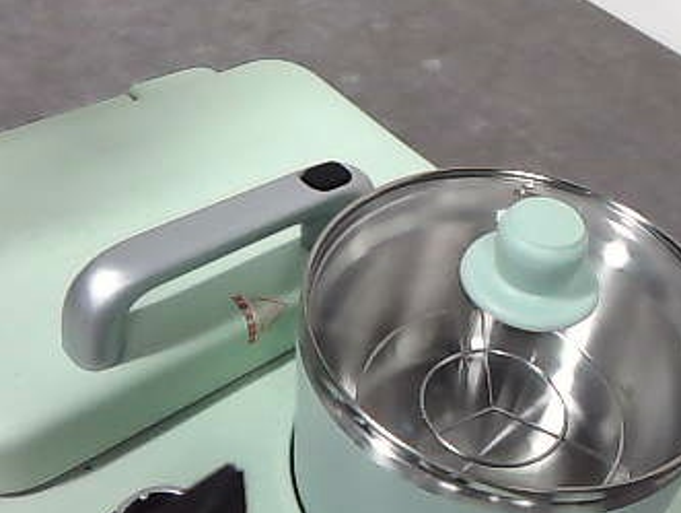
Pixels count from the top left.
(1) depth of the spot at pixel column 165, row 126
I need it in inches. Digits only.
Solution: 19.1
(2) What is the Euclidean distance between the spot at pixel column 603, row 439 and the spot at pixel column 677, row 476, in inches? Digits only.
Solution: 2.9
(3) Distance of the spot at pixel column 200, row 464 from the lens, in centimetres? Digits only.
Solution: 37.8
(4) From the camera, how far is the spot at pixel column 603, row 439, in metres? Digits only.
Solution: 0.366
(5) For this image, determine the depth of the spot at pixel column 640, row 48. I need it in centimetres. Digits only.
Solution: 76.6
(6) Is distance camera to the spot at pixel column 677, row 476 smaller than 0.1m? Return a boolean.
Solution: False
